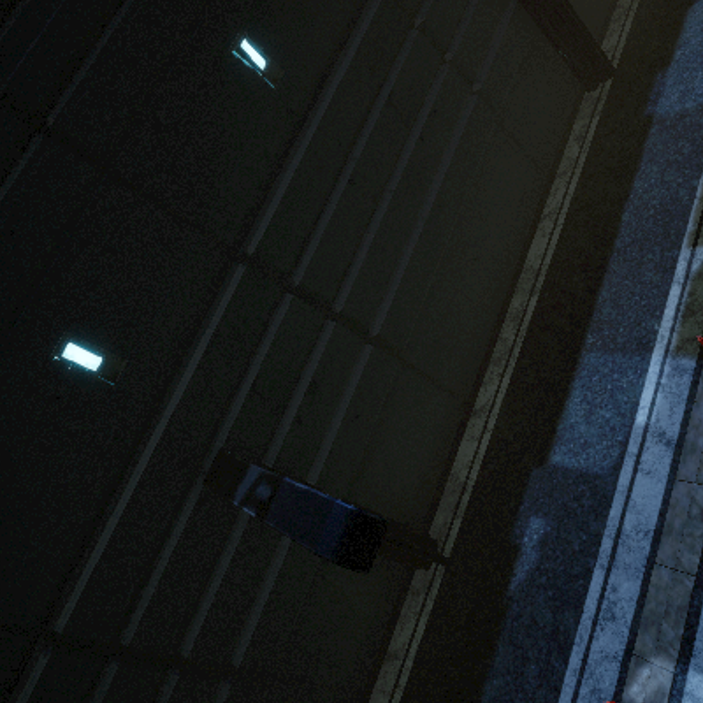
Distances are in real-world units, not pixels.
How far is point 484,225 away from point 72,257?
8.29 metres

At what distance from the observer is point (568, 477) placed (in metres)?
9.60

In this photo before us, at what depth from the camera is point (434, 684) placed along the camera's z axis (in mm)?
9739

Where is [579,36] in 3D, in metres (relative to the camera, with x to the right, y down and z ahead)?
(5.33, -7.38, 12.89)

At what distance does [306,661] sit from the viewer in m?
10.0

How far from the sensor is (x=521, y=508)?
10.0 metres

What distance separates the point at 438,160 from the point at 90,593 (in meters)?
9.55

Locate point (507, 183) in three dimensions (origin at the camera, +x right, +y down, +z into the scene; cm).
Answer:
(357, -386, 1273)

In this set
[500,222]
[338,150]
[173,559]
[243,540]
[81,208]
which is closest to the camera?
[81,208]

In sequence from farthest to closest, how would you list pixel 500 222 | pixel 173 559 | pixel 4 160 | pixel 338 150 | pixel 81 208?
pixel 500 222, pixel 338 150, pixel 173 559, pixel 81 208, pixel 4 160

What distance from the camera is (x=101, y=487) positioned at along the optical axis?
8062mm

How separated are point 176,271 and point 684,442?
810 centimetres

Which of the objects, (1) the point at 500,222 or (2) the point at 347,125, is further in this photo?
(1) the point at 500,222

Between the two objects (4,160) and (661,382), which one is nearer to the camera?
(4,160)

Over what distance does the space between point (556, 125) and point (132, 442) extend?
1205 centimetres

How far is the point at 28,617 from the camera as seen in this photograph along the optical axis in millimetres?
7605

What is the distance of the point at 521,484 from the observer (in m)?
10.3

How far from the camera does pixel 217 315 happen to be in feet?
28.8

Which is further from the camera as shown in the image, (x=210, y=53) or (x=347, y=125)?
(x=347, y=125)

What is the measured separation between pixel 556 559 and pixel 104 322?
7866 mm

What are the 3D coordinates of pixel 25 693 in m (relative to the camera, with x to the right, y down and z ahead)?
(-4.21, 4.42, 7.46)

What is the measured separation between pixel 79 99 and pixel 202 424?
15.8 ft

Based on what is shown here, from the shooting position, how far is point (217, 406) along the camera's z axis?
8760 mm
